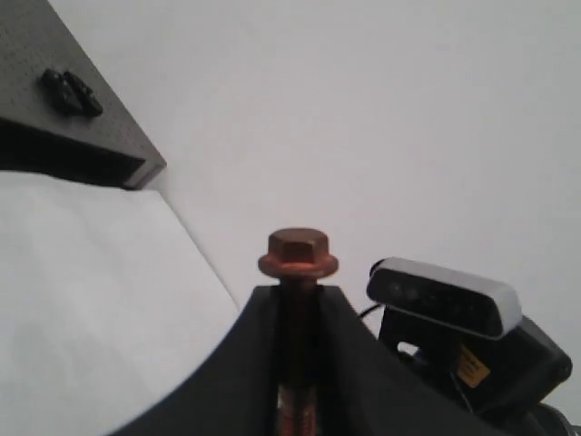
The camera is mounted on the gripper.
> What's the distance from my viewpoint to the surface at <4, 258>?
Around 0.483 metres
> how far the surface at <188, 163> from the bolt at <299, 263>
Around 0.828 metres
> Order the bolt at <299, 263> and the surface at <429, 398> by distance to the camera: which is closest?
The surface at <429, 398>
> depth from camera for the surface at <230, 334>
Around 0.089 metres
